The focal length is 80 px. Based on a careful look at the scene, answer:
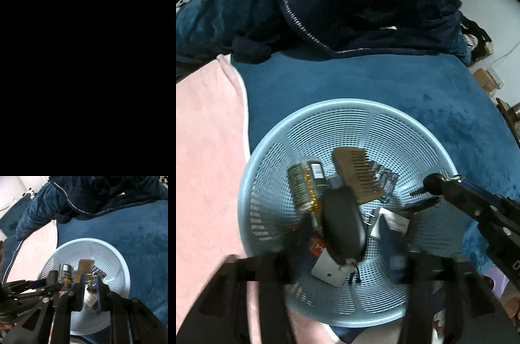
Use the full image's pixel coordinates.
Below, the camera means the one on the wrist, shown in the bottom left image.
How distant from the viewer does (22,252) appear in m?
0.45

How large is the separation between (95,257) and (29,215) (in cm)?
55.7

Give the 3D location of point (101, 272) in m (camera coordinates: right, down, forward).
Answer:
(0.045, 0.031, 0.204)

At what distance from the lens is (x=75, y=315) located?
17.1 cm

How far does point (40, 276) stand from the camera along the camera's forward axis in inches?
8.51

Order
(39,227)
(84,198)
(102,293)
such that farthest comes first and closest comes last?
(39,227)
(84,198)
(102,293)

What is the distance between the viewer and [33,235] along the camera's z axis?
49.1 cm

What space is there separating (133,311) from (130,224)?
28.2 centimetres

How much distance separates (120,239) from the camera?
22.8cm

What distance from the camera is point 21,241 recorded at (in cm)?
51.5

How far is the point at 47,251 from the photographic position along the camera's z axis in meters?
0.33

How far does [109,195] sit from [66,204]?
0.724 feet

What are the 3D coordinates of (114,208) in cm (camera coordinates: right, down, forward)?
(13.2, -23.2, 29.5)

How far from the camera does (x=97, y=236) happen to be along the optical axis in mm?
269

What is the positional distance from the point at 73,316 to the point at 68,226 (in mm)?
376

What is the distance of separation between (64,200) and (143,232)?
1.345 feet

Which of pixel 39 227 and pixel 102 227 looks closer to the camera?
pixel 102 227

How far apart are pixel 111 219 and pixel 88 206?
0.384 feet

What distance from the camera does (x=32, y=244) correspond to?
434mm

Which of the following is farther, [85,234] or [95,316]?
[85,234]

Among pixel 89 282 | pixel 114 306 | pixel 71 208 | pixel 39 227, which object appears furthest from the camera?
pixel 39 227

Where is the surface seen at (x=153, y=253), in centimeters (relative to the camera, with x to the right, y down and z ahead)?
(19.2, -2.0, 16.6)
